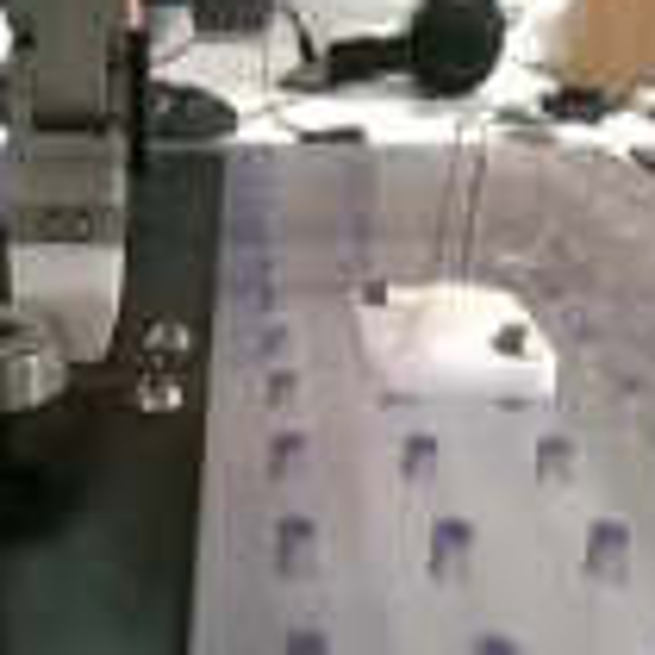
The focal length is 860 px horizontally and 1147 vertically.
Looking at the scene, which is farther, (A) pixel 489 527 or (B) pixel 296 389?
(B) pixel 296 389

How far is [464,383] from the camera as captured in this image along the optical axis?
18.6 centimetres

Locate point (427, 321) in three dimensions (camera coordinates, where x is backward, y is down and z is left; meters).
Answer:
(-0.199, -0.001, -0.022)

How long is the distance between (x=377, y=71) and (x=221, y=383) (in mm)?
880

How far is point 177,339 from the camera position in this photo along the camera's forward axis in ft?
0.591

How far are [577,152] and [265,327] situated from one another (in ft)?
0.811

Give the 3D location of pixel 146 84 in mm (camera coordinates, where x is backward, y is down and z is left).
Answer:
(-323, -71, 70)

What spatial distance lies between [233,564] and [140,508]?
1.6 cm

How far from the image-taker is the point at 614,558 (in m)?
0.142

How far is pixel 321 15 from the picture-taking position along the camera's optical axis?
1071 mm

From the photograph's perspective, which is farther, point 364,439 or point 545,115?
point 545,115

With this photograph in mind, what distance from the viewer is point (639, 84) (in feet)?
8.672

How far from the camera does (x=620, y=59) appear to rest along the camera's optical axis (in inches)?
103.81

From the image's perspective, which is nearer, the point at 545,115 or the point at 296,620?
the point at 296,620

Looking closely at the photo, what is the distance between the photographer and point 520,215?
31.4cm

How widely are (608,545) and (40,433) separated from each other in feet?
0.303

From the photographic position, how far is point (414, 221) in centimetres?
30.5

